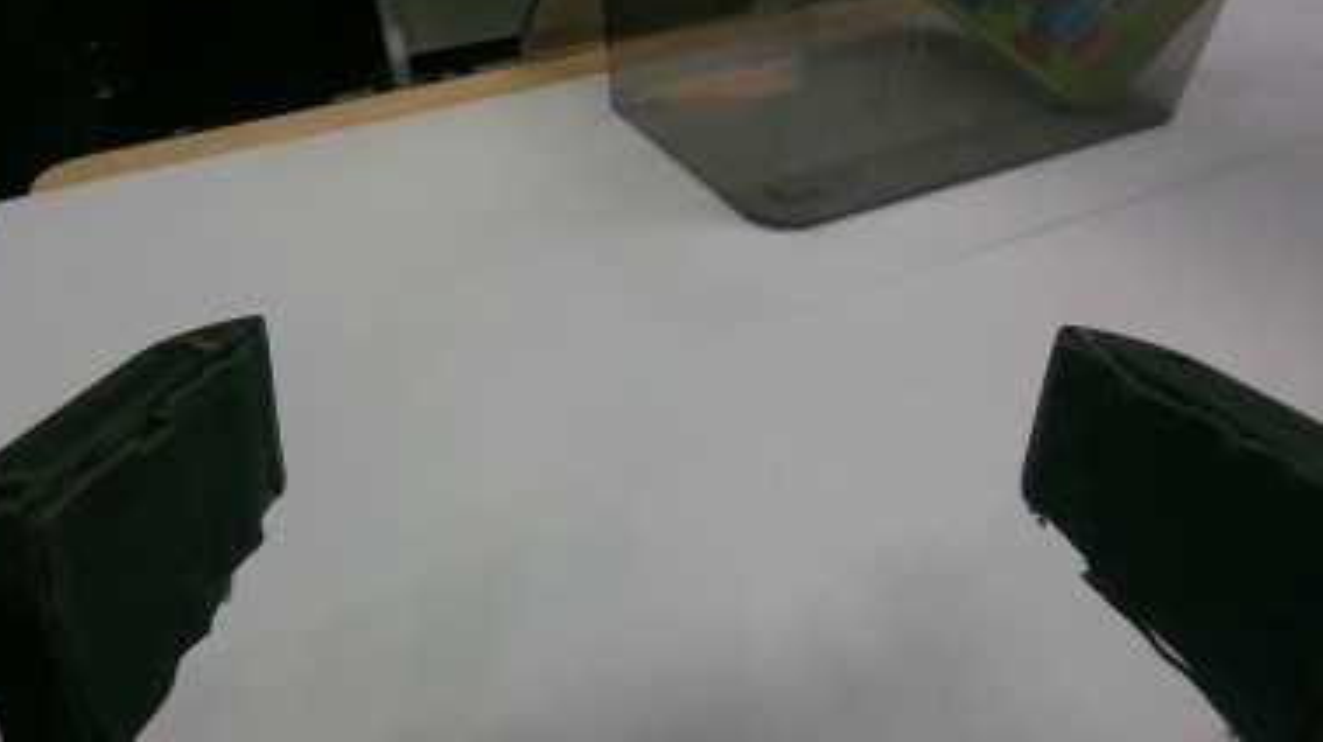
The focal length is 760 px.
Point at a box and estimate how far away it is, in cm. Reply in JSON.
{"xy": [873, 50], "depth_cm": 25.8}
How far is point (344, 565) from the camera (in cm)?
18.8
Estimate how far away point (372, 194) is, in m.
0.34
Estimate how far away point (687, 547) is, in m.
0.18
